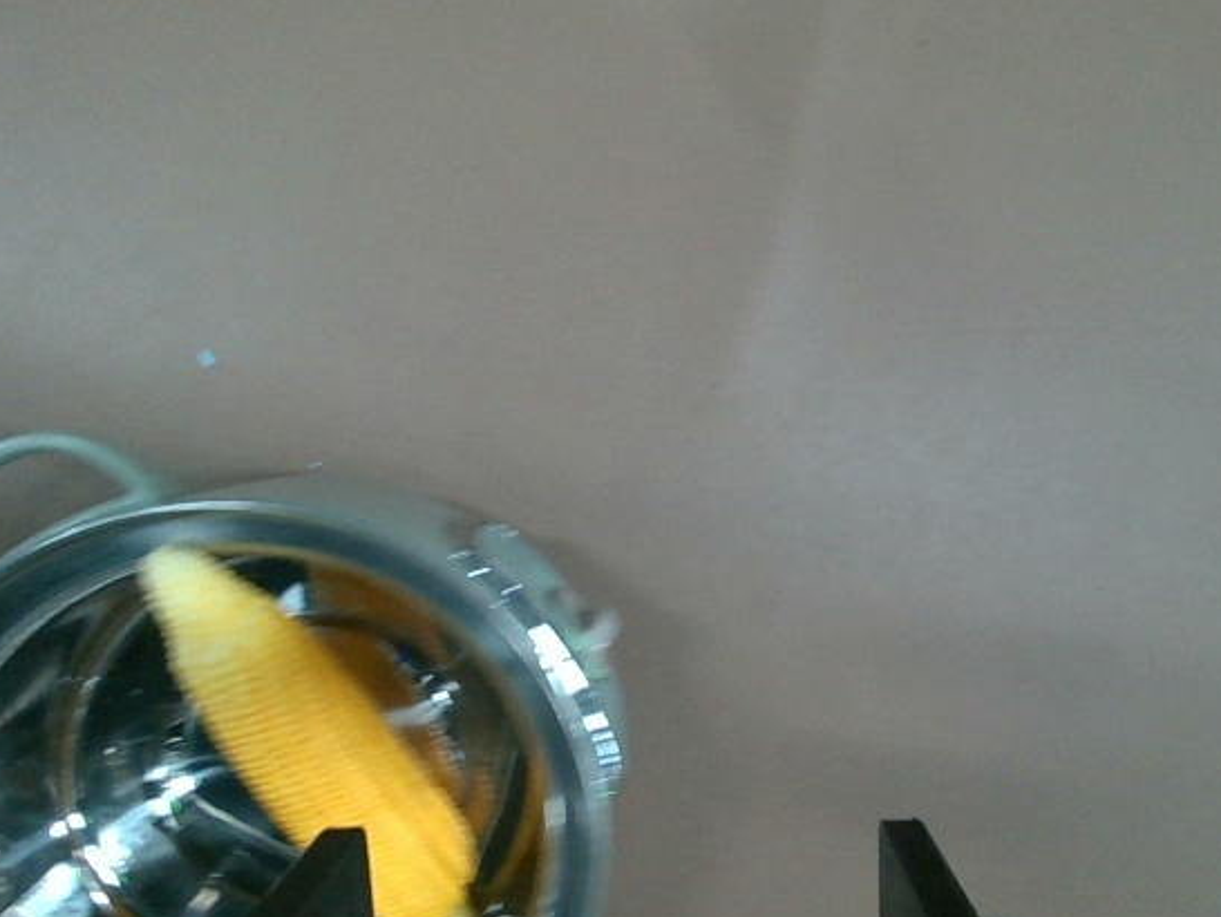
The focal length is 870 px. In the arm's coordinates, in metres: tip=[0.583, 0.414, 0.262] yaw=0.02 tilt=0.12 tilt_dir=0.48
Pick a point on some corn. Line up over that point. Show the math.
Corn: at (305, 736)
Spot straight below the gripper: (599, 611)
Error right in the picture ≈ -0.098 m
Error up in the picture ≈ -0.015 m
Picture right, in the arm's axes = (cos(yaw), sin(yaw)) = (cos(0.02), sin(0.02)) = (1.000, 0.020)
Picture up, in the arm's axes = (-sin(yaw), cos(yaw)) = (-0.020, 1.000)
Move = error right × picture right + error up × picture up = -0.098 × (1.000, 0.020) + (-0.015) × (-0.020, 1.000) = (-0.098, -0.017) m
Goal = tip + move = (0.583, 0.414) + (-0.098, -0.017) = (0.485, 0.397) m
Distance to move = √((-0.098)² + (-0.017)²) = 0.099 m
Lined up to begin with (within 0.02 m)? 0.099 ≥ 0.02, so no
